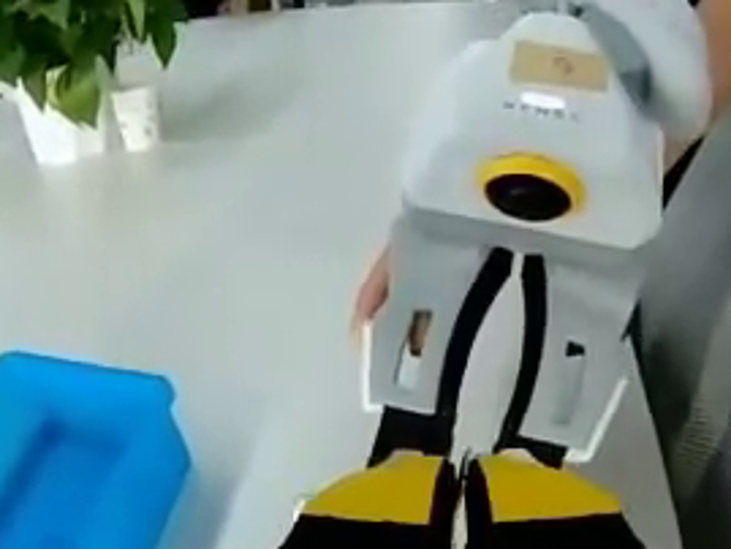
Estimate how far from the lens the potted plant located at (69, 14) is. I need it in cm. 49.4 centimeters
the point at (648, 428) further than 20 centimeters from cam Yes
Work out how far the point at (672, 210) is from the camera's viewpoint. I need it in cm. 33.3 centimeters
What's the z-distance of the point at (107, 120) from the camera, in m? 0.655 meters
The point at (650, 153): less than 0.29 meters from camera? Yes
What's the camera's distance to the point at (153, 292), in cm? 41.5 centimeters
